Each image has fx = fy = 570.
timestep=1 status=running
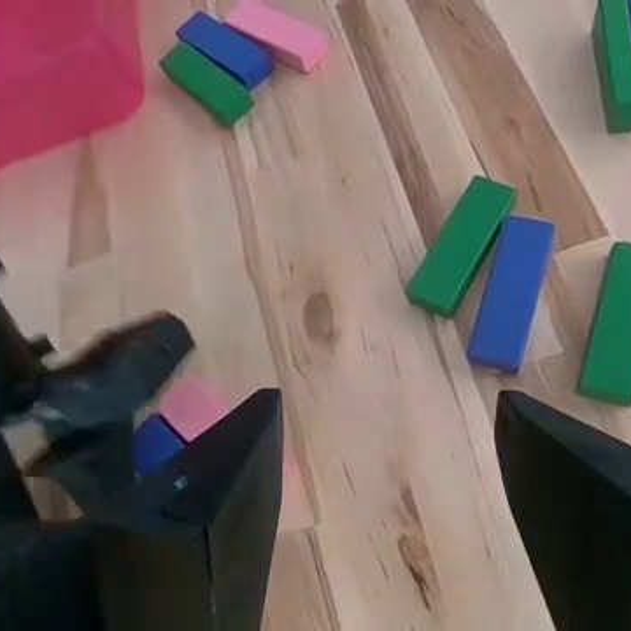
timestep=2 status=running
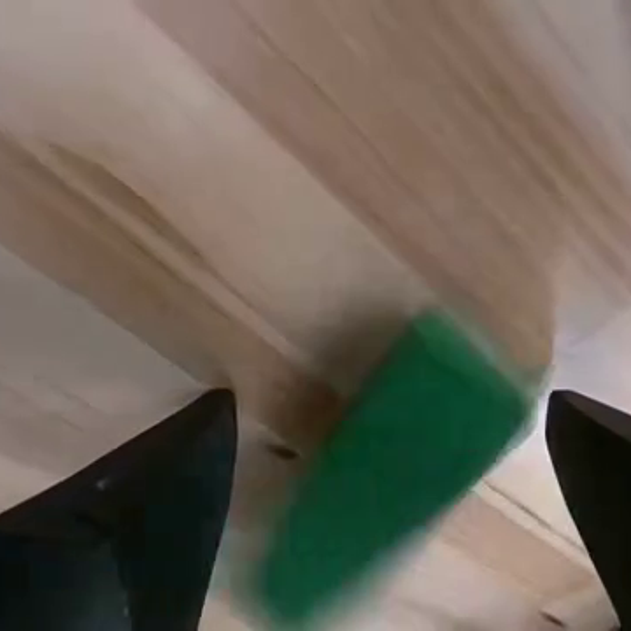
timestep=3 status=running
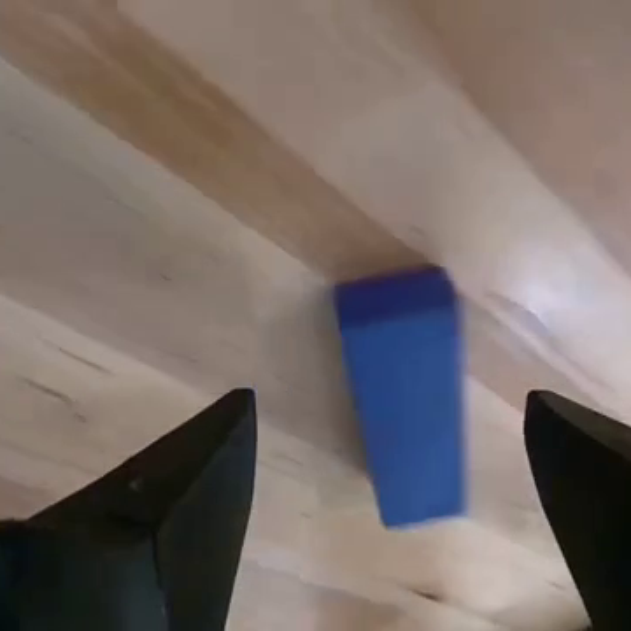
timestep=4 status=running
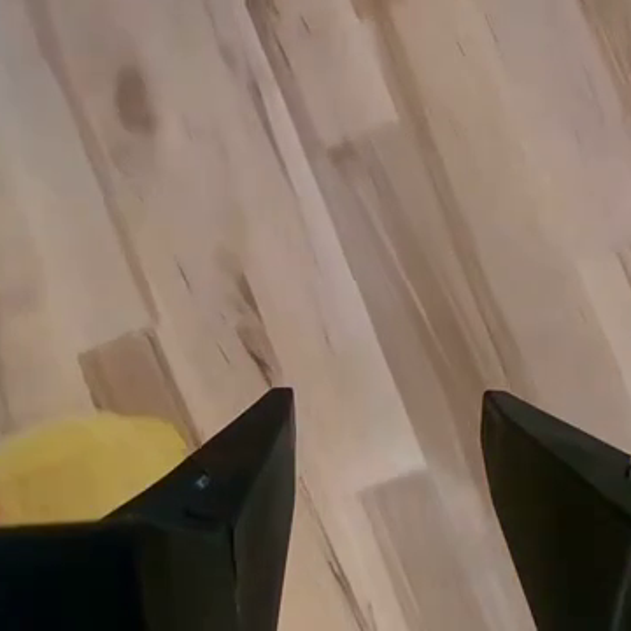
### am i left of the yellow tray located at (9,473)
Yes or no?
No

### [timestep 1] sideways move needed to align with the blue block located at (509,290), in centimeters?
Right by 6.3 centimeters

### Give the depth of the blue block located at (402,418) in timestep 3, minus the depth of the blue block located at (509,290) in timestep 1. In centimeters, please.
-13.5 centimeters

